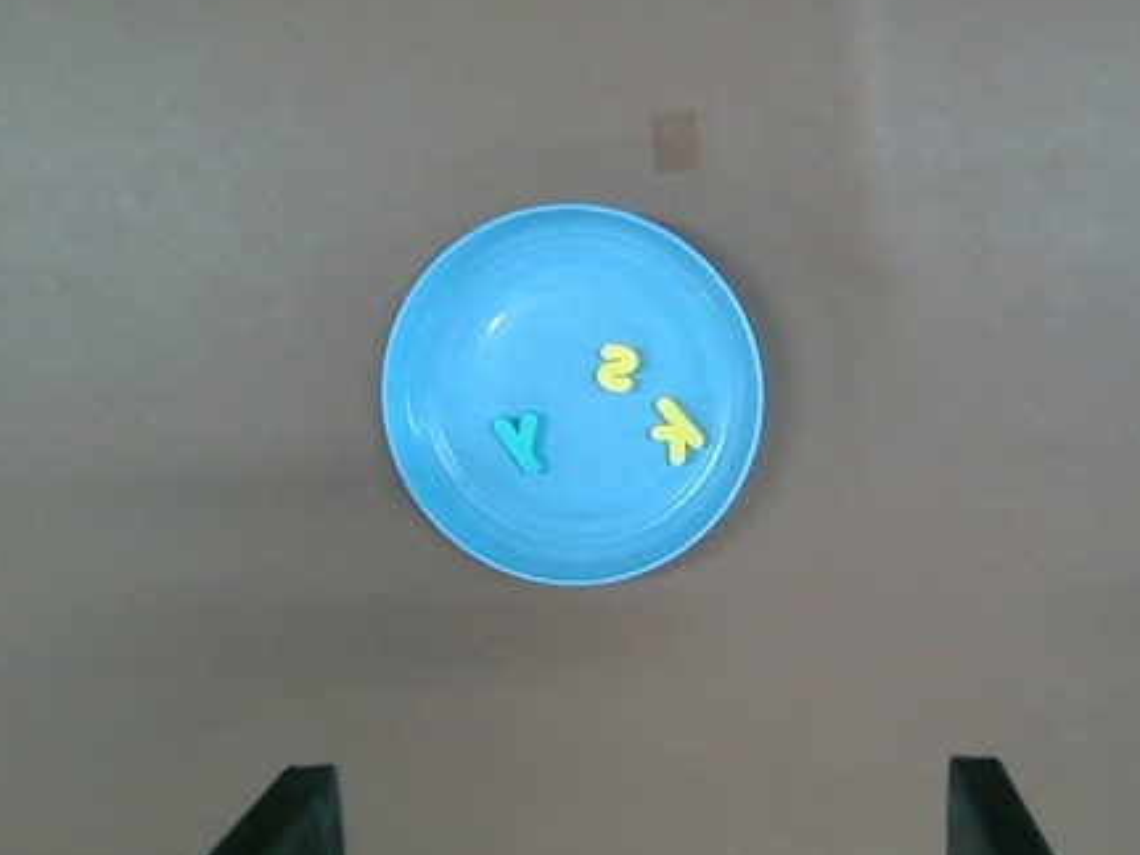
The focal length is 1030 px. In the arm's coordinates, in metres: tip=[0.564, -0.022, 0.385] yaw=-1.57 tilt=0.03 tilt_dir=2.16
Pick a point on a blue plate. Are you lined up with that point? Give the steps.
Blue plate: pixel (575, 379)
Where the gripper would land: (716, 432)
Offset right in the image: about -0.075 m
Offset up in the image: about 0.029 m
Image right, in the arm's axes = (cos(yaw), sin(yaw)) = (cos(-1.57), sin(-1.57)) = (0.001, -1.000)
Image up, in the arm's axes = (-sin(yaw), cos(yaw)) = (1.000, 0.001)
Move = offset right * image right + offset up * image up = -0.075 * (0.001, -1.000) + 0.029 * (1.000, 0.001) = (0.029, 0.075) m
New position = tip + move = (0.564, -0.022) + (0.029, 0.075) = (0.593, 0.053) m
Distance to move = sqrt(0.029^2 + 0.075^2) = 0.080 m
Lined up (within 0.02 m)? 0.080 >= 0.02, so no
